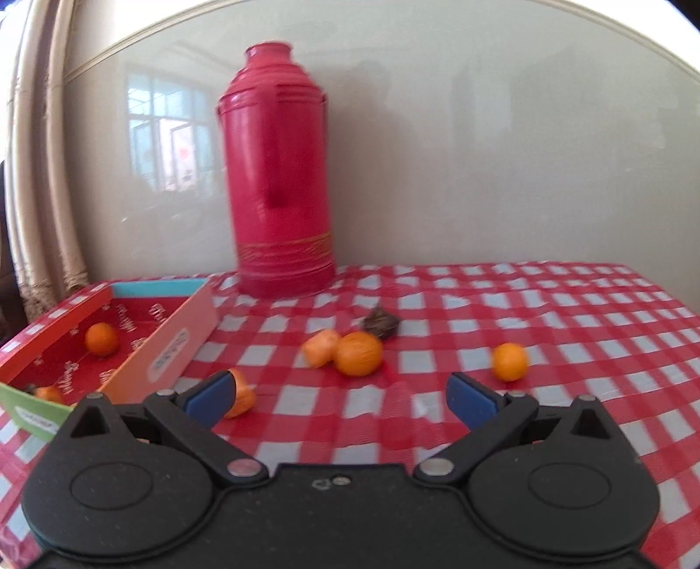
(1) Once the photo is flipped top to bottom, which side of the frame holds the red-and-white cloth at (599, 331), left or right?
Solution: right
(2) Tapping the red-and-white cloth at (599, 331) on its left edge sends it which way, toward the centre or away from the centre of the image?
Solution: away from the centre
